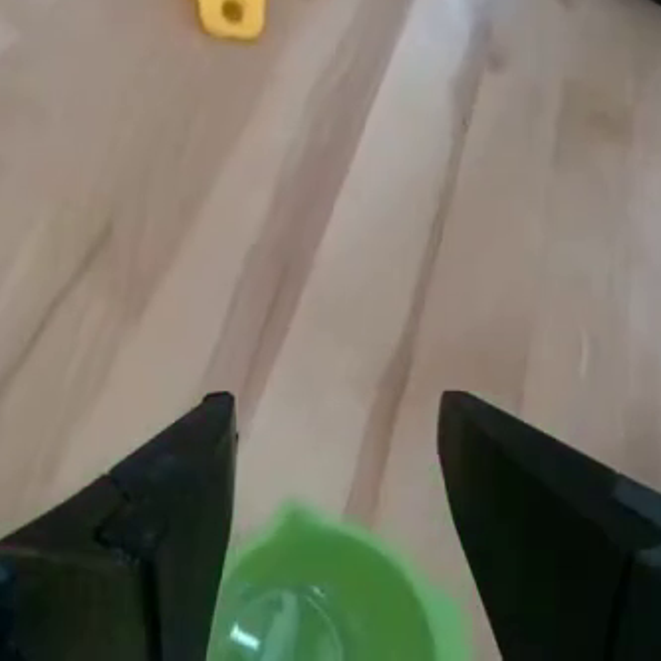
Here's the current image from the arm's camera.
Prompt: does the gripper's pointing line pass within 40 mm of the bowl at 310,592
Answer yes or no.
Response: no

Prompt: The bowl at 310,592 — how far ahead of the fingertips along the approach axis?
Response: Counting only the direction the gripper points, the bowl at 310,592 is ahead of the jaw tips by 48 mm.

